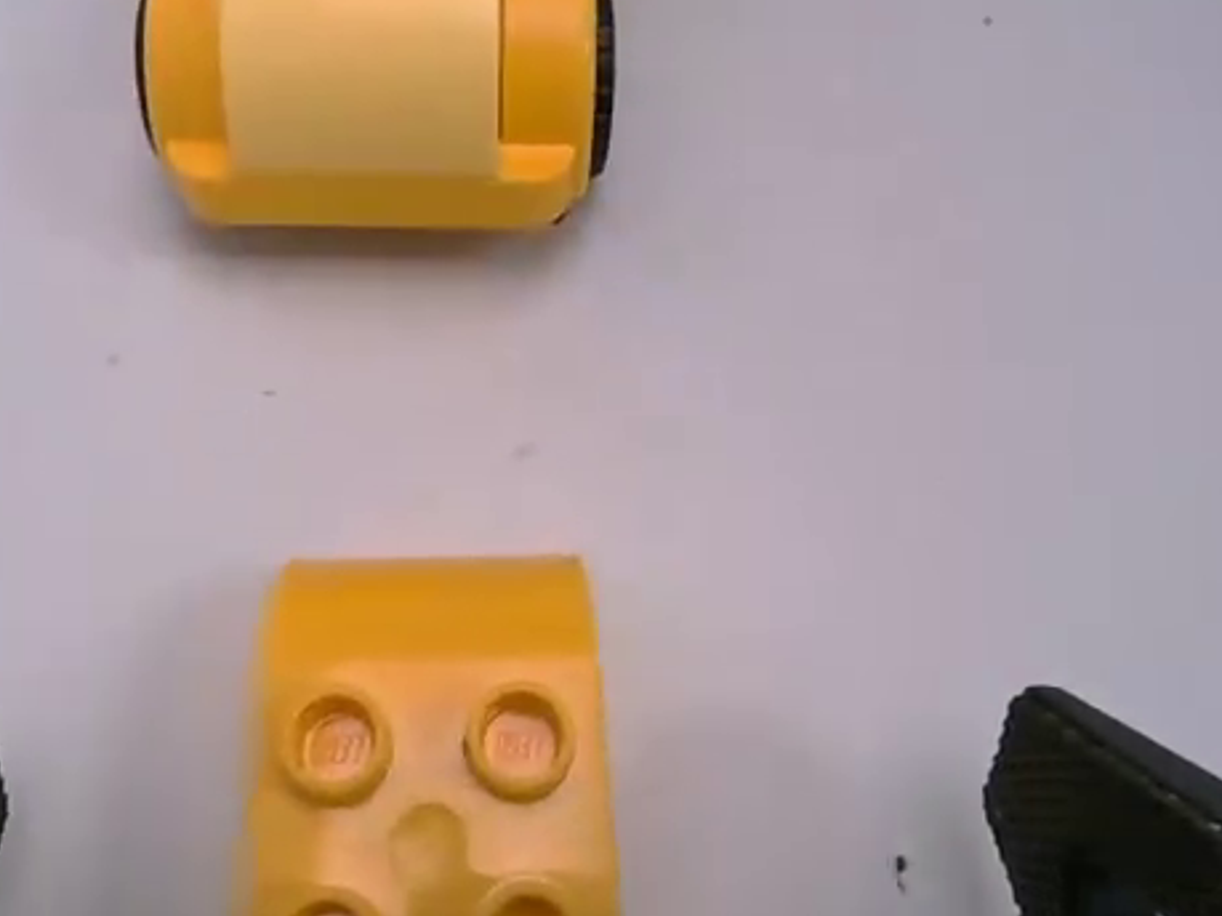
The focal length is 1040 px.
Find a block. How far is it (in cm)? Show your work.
Position in the image: (432, 821)
Endpoints: (251, 781), (611, 781)
Apparent size = 611 - 251 = 360 px
Real size: about 3.1 cm
Depth = focal length * real size / apparent size = 1040 * 3.1 / 360 = 9.0 cm
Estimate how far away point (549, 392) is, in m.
0.14
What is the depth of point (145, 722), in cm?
11.3
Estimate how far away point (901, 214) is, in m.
0.15
